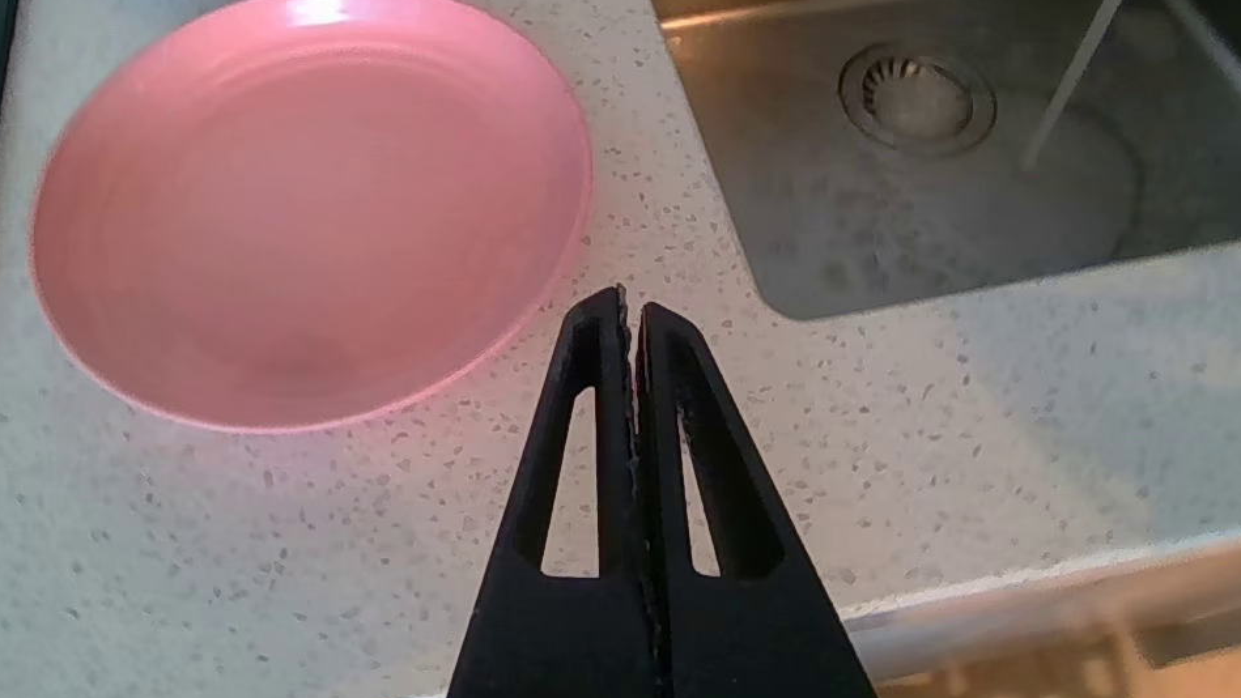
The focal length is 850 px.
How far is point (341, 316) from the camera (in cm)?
31.8
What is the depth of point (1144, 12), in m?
0.654
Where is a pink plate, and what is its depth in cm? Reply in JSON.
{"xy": [307, 198], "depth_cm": 34.6}
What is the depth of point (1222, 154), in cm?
59.3
